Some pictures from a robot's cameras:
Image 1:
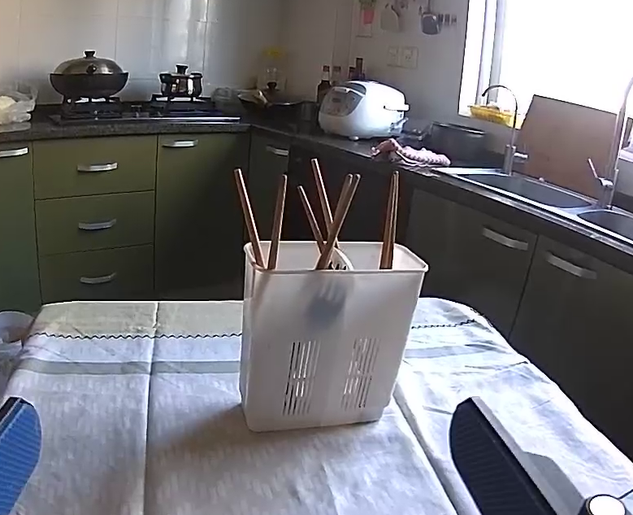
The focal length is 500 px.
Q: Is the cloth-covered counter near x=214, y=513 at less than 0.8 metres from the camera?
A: yes
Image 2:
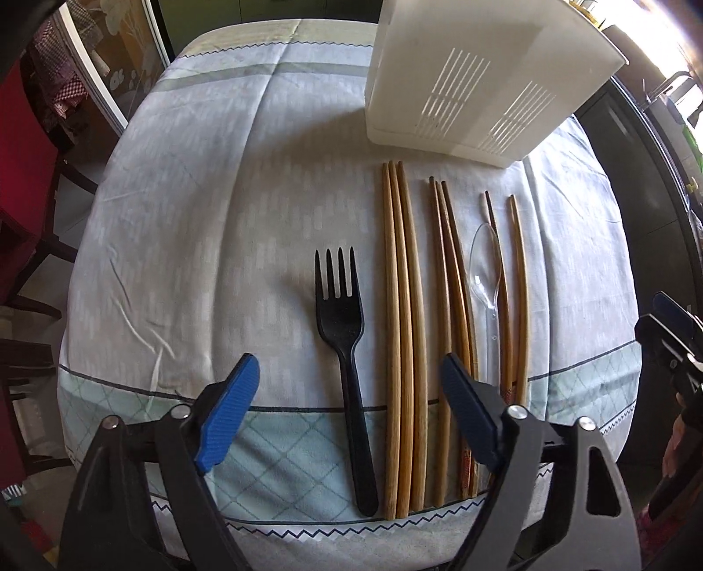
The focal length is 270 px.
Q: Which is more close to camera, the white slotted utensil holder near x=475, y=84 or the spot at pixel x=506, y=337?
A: the white slotted utensil holder near x=475, y=84
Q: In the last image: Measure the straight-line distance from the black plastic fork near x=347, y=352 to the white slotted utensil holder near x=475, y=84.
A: 0.17 metres
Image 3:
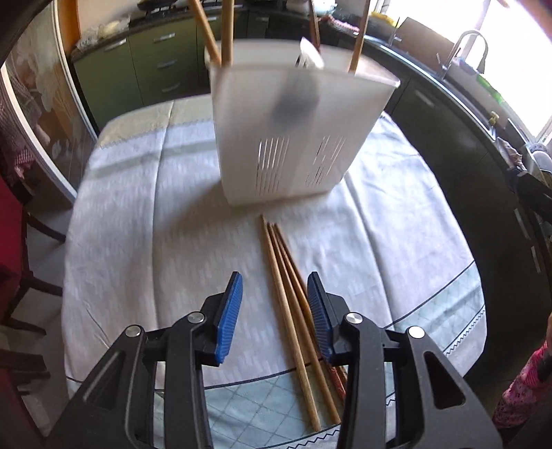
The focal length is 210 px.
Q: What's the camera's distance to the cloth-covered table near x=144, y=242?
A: 0.20 metres
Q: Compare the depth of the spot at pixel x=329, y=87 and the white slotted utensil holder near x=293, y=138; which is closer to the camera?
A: the spot at pixel x=329, y=87
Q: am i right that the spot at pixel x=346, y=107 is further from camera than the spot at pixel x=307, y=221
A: no
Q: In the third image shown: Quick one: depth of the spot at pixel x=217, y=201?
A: 0.23 metres
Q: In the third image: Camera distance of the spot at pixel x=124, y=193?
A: 0.22 metres
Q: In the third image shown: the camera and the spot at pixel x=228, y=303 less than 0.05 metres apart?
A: no
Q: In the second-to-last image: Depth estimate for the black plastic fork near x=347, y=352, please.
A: 0.15 metres
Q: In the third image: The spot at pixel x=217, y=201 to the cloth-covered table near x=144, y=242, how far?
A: 0.09 metres
